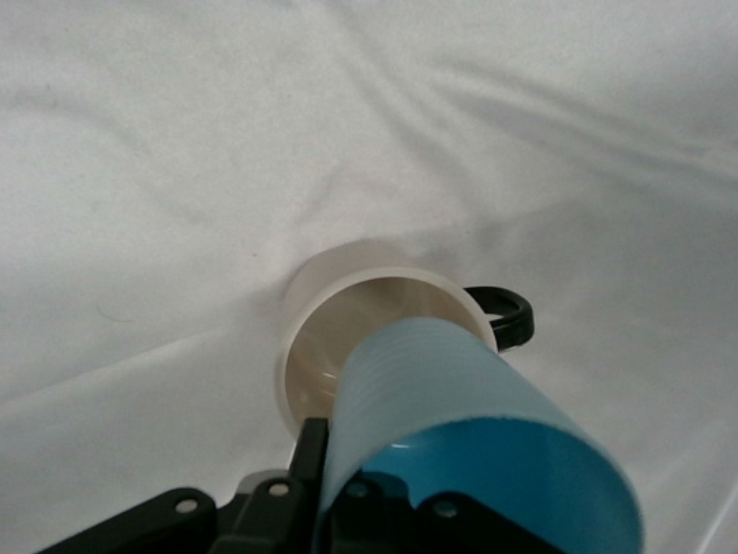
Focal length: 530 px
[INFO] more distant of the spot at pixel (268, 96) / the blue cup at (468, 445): The spot at pixel (268, 96)
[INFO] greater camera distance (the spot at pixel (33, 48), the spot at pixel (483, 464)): The spot at pixel (33, 48)
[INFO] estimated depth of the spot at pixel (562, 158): 301 millimetres
